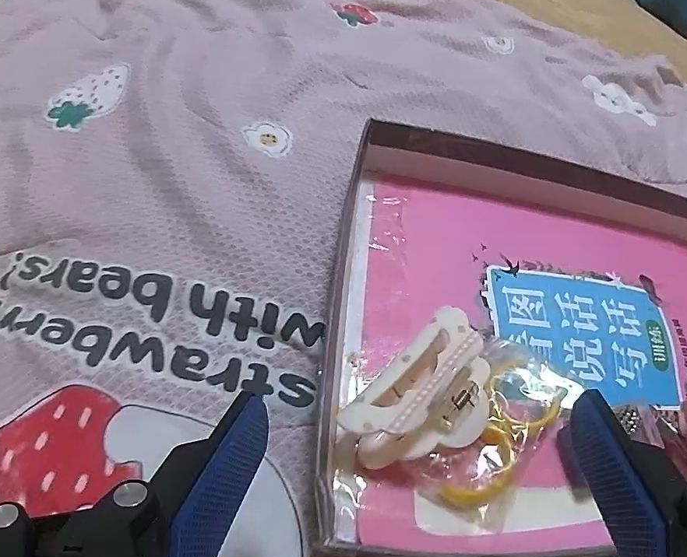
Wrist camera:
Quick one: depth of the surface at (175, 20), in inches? It's 14.8in away.
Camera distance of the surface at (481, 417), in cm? Roughly 18.8cm from the viewpoint.
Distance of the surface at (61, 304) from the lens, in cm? Somewhere near 21.0cm.
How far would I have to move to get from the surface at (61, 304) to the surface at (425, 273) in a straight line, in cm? Around 19.3cm.
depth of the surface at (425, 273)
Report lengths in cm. The camera is 25.7cm from the surface at (425, 273).
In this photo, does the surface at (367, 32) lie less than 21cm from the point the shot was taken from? No.
